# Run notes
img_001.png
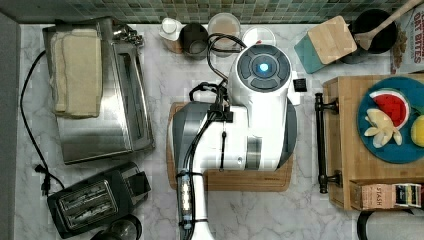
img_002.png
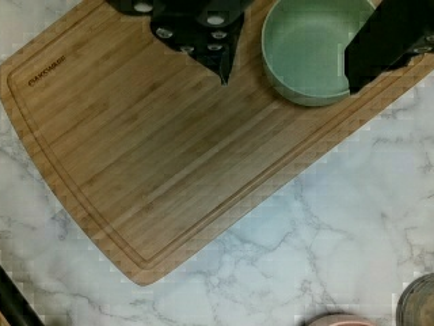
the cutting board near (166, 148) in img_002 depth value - 44.3cm
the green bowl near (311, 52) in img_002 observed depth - 44.5cm
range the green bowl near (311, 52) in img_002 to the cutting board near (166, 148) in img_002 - 18.5cm
